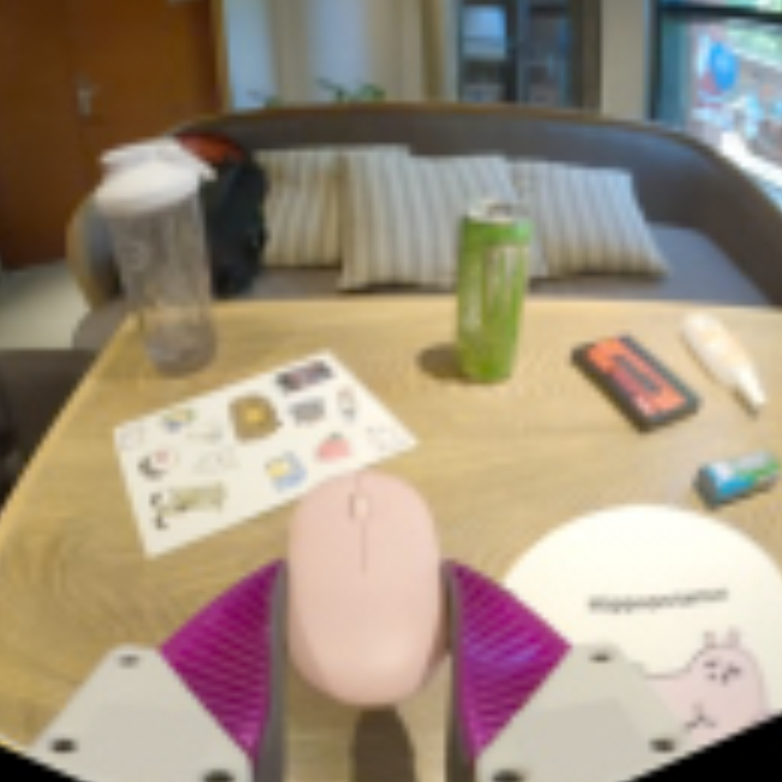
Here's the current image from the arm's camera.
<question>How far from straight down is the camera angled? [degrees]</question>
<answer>52</answer>
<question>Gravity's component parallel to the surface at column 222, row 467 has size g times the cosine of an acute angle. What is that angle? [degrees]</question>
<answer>90</answer>
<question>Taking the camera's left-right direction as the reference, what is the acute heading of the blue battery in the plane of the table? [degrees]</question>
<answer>4</answer>
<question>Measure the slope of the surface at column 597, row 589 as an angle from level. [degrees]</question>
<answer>1</answer>
